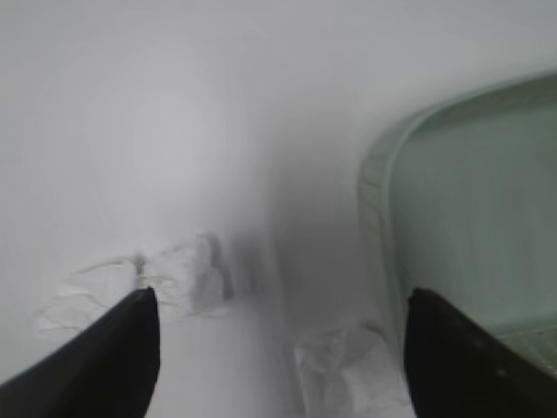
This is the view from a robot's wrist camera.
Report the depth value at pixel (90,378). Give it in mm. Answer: 81 millimeters
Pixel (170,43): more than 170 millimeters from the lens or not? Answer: yes
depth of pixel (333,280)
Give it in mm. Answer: 256 millimeters
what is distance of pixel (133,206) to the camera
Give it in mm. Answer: 242 millimeters
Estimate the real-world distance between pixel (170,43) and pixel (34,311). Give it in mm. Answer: 146 millimeters
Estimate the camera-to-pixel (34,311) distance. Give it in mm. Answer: 236 millimeters
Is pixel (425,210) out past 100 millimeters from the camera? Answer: yes
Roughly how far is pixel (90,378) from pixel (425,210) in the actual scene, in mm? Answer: 197 millimeters
